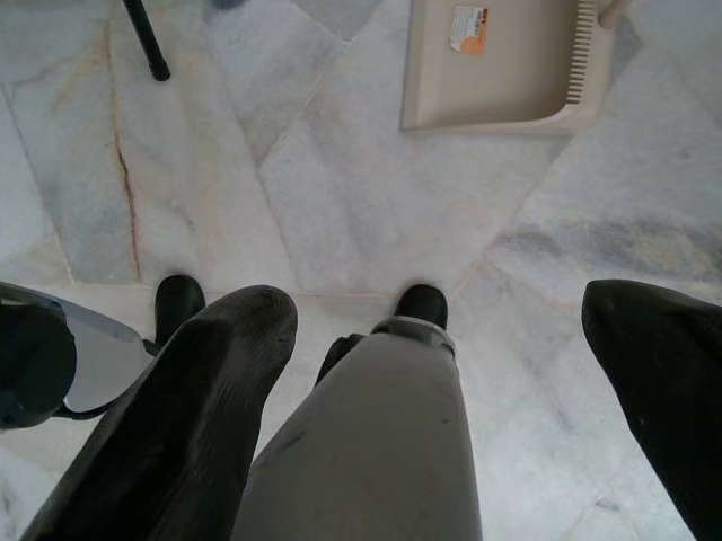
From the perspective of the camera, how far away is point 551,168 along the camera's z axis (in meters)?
0.615

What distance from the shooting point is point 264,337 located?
0.288 feet

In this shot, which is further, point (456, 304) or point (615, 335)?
point (456, 304)

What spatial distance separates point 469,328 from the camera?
2.070ft

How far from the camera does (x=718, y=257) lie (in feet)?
1.983

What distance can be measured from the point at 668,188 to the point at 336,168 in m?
0.451

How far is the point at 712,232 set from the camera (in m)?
0.604

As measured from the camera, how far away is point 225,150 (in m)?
0.646

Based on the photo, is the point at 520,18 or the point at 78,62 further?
the point at 78,62

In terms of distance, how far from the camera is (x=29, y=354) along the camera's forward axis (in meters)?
0.286

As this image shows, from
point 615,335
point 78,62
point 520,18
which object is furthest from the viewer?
point 78,62

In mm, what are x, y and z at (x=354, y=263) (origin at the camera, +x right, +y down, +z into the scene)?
(-10, -8, 640)

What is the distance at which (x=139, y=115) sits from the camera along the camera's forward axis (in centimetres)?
65.1

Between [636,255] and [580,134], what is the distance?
181 millimetres

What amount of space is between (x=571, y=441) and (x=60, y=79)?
2.939ft

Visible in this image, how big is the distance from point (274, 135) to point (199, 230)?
0.570 feet

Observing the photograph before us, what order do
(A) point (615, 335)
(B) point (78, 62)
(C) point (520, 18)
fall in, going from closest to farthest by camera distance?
(A) point (615, 335) → (C) point (520, 18) → (B) point (78, 62)

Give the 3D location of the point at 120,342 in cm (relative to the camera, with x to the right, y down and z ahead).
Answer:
(-20.1, 6.1, 37.5)

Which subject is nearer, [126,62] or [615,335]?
[615,335]

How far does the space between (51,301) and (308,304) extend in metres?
0.360

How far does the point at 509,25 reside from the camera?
23.47 inches

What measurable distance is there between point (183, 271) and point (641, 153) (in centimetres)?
65.6

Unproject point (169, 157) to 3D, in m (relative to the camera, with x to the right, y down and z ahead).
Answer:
(-0.277, -0.162, 0.650)
